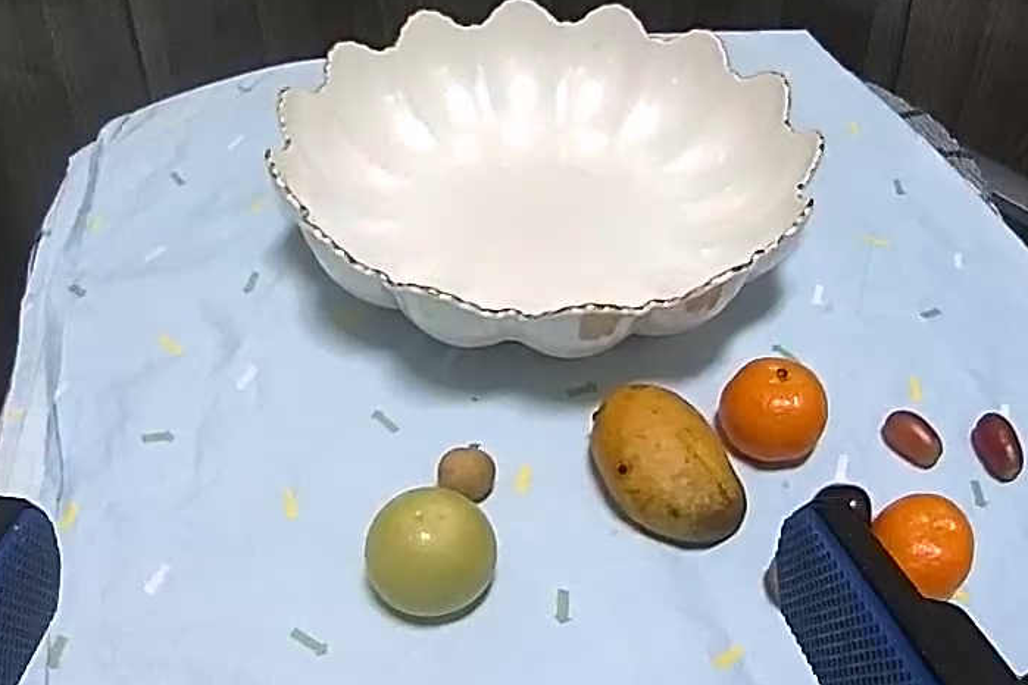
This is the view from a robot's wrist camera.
**Tell me the distance between the green apple at <431, 541> and the white scalloped bowl at <530, 177>. [inches] Number only.**
10.6

**Tell me which of the green apple at <431, 541> and the white scalloped bowl at <530, 177> sits nearer to the lens.**
green apple

**What's the green apple at <431, 541>'s width (inches)? Number only.**
1.8

